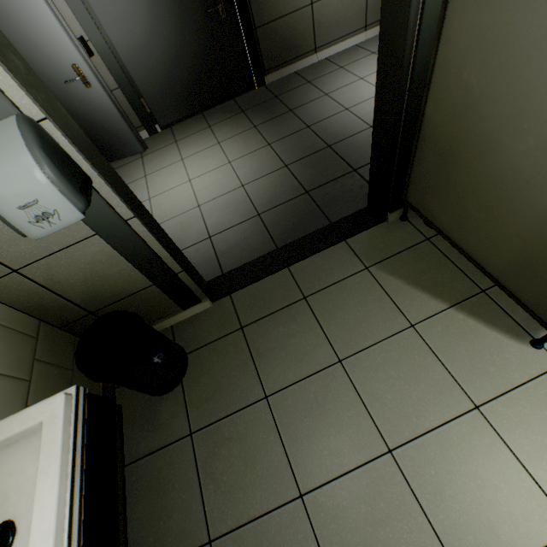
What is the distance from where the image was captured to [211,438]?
1.61 metres

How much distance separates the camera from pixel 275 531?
52.0 inches

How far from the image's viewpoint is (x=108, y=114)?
327 cm

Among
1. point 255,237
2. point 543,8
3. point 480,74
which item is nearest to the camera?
point 543,8

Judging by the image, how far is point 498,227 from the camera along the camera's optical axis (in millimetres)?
1372

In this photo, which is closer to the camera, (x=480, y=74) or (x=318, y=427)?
(x=480, y=74)

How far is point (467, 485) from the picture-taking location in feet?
4.12

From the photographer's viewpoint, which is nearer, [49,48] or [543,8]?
[543,8]

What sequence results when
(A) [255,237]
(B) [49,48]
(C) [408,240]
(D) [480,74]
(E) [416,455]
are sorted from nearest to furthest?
1. (D) [480,74]
2. (E) [416,455]
3. (C) [408,240]
4. (A) [255,237]
5. (B) [49,48]

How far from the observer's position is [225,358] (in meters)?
1.86

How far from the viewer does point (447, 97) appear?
1317mm

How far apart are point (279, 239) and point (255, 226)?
11.6 inches

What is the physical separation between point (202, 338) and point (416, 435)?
1.42 m

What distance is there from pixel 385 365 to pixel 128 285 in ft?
5.31

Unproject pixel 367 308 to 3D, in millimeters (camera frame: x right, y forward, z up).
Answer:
(624, 1823, -236)

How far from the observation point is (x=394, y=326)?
1719mm

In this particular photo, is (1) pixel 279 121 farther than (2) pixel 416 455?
Yes

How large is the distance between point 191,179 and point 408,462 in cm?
313

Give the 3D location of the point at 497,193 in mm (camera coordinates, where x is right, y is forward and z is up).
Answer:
(1061, 1299, 380)

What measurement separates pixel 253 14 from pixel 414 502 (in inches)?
193

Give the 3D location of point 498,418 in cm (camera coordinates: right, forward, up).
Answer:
(112, 136, -72)

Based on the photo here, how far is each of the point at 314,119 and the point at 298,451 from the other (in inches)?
131

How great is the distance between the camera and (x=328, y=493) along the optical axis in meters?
1.35
